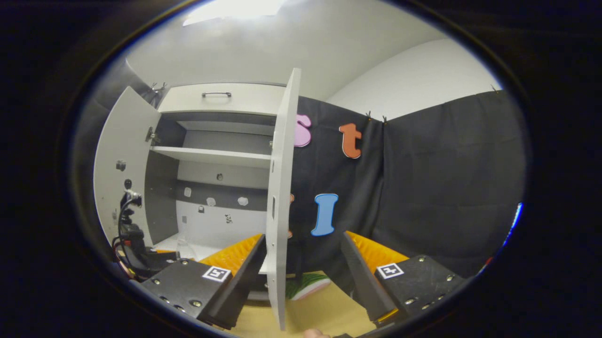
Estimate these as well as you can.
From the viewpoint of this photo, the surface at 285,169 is 20 cm away.
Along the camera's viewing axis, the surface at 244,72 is 166 cm out.
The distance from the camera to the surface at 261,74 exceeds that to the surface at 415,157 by 102 cm.
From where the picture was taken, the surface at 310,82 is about 202 cm away.
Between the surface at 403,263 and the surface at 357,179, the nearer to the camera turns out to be the surface at 403,263.
